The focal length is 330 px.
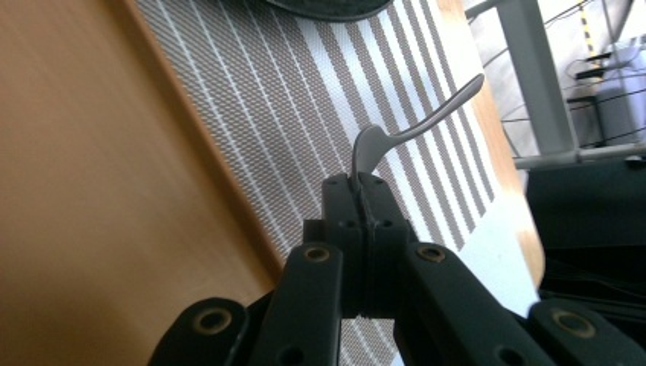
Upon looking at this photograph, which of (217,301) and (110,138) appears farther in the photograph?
(110,138)

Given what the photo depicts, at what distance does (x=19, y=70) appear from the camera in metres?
0.093

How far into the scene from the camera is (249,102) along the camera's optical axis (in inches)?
5.56

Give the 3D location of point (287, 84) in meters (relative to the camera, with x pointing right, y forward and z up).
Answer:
(-0.016, 0.155, 0.046)

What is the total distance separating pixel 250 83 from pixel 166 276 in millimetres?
84

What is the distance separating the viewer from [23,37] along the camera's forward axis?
94 millimetres

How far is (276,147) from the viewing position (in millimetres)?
148

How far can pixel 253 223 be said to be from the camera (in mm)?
127

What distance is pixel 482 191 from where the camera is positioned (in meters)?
0.272

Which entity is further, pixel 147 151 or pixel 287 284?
pixel 147 151

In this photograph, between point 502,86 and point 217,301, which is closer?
point 217,301

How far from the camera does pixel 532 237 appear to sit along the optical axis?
1.104 ft

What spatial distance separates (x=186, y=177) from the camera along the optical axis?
11.9 cm

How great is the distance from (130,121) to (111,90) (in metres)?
0.011

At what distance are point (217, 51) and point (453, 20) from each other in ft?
0.715

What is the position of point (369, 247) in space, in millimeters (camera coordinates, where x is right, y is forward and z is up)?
(12, 83, -16)

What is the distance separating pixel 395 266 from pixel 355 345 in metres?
0.106

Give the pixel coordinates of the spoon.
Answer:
[419,128]
